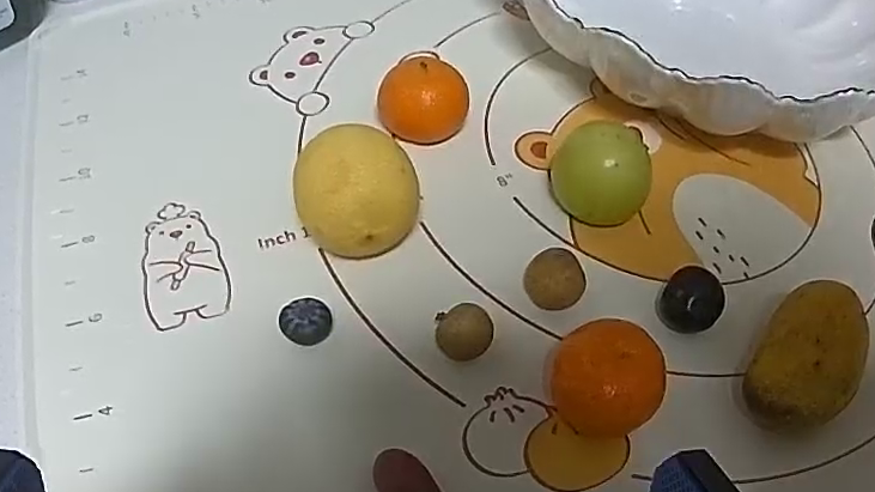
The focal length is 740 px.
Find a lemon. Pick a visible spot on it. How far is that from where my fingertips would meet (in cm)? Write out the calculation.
Where the fingertips would meet: pixel (345, 437), depth: about 13.1 cm
Lemon: pixel (358, 196), depth: about 29.9 cm
Ahead = object depth - fingertip depth = 29.9 - 13.1 = 16.8 cm
Right of the fingertips: about 0.5 cm
Down from the fingertips: about -5.5 cm
Straight-line distance = sqrt(ahead^2 + right^2 + down^2) = sqrt(16.8^2 + 0.5^2 + (-5.5)^2) = 17.7 cm
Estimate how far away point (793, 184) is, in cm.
35.2
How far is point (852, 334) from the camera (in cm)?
25.0
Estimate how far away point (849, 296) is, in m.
0.261
